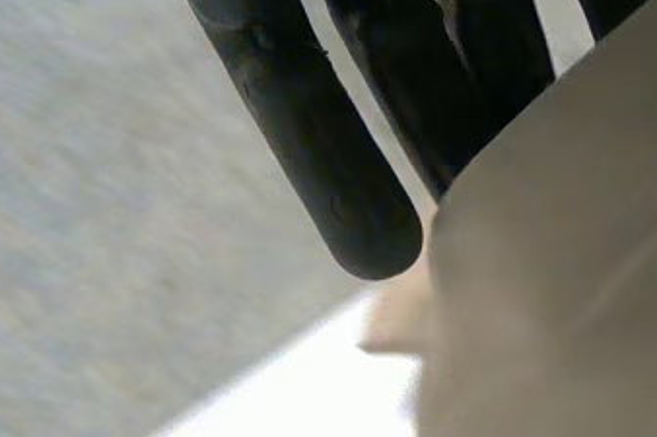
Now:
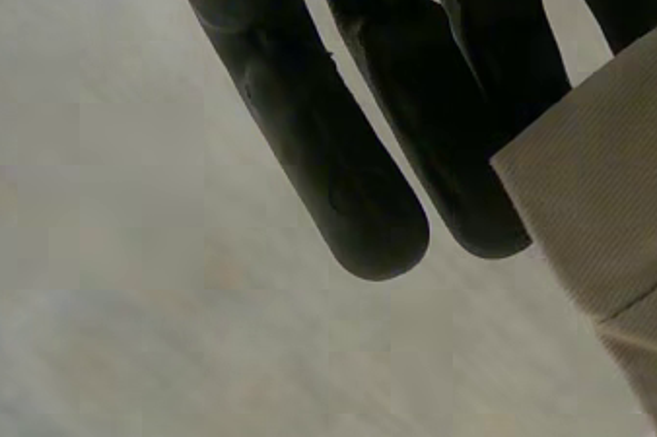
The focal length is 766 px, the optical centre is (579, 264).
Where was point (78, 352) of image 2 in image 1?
out of view
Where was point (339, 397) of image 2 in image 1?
out of view
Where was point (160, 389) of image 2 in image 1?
out of view
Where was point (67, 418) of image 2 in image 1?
out of view
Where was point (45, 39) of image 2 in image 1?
out of view
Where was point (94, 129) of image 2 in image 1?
out of view
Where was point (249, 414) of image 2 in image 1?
out of view
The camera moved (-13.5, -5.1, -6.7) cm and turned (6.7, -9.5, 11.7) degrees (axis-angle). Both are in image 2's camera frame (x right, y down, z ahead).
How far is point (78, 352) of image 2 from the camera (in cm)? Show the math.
Same point in image 1: out of view, so can't triangulate
Depth by eye ≈ 64.8 cm
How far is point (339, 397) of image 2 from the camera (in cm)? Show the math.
Same point in image 1: out of view, so can't triangulate
Depth by eye ≈ 70.3 cm
